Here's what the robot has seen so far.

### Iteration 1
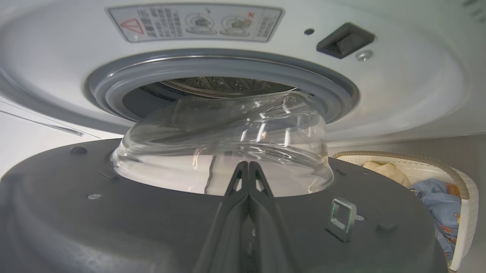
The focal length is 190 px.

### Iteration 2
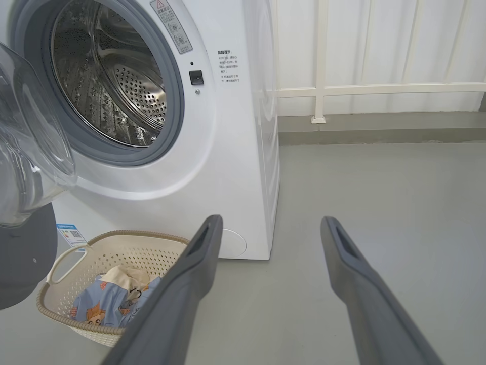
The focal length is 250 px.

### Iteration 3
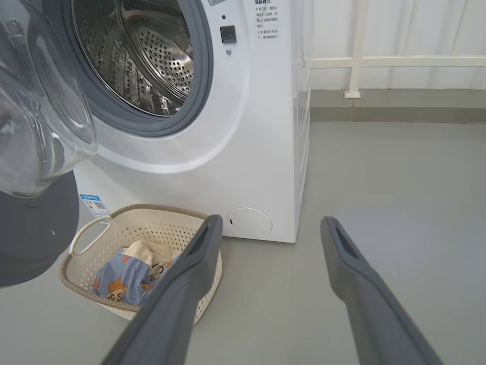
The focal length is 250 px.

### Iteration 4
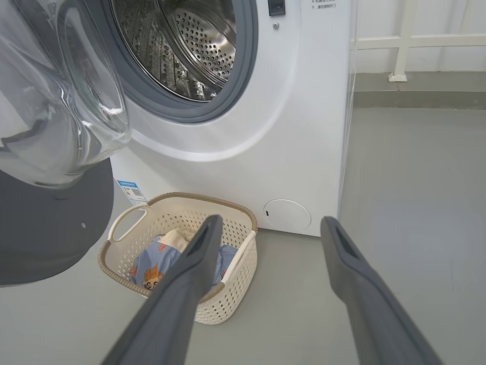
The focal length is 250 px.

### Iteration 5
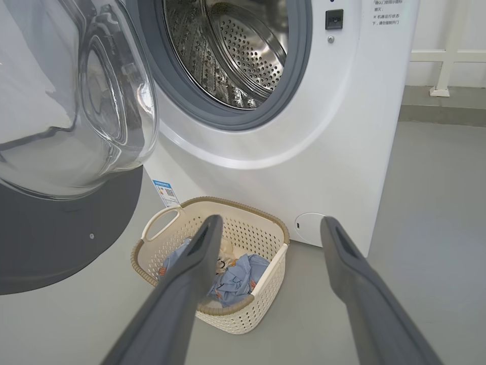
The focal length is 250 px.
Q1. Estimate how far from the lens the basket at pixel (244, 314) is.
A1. 0.376m

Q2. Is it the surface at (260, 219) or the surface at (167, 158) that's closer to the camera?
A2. the surface at (260, 219)

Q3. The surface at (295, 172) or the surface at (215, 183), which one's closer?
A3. the surface at (295, 172)

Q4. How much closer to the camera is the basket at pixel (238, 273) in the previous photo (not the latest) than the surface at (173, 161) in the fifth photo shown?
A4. 0.188m

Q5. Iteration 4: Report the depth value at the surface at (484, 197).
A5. 0.549m

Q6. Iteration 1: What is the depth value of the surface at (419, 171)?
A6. 0.426m

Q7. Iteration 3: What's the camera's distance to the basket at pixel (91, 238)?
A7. 0.550m

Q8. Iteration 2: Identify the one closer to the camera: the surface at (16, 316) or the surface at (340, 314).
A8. the surface at (340, 314)

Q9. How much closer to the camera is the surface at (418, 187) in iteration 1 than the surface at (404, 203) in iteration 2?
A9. 0.336m

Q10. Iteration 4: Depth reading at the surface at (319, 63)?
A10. 0.319m

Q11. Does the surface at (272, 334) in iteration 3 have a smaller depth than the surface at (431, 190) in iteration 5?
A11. yes

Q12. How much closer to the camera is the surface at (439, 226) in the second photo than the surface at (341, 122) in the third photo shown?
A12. 0.443m

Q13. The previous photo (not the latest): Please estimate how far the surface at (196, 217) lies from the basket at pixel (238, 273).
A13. 0.223m

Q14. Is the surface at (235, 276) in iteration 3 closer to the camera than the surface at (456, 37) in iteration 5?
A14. yes

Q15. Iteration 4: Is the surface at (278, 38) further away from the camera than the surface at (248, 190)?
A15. no

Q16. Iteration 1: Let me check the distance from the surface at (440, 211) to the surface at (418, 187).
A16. 0.108m

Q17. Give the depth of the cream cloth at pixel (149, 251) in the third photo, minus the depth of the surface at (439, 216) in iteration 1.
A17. 0.245m

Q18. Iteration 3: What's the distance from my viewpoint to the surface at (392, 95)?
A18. 1.075m

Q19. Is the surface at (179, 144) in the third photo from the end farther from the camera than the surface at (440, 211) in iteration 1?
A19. yes

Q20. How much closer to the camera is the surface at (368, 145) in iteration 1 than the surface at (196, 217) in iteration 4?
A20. 0.187m

